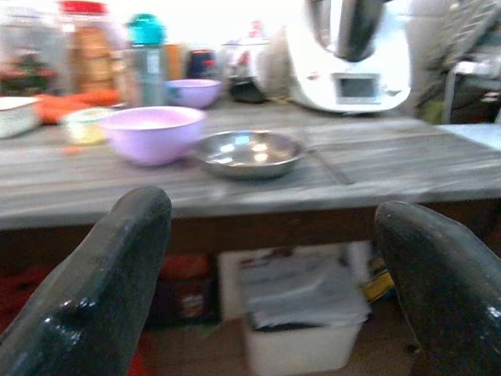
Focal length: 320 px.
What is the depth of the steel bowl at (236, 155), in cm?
44.6
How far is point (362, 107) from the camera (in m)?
0.75
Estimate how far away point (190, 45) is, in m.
0.89
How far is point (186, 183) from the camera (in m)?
0.41
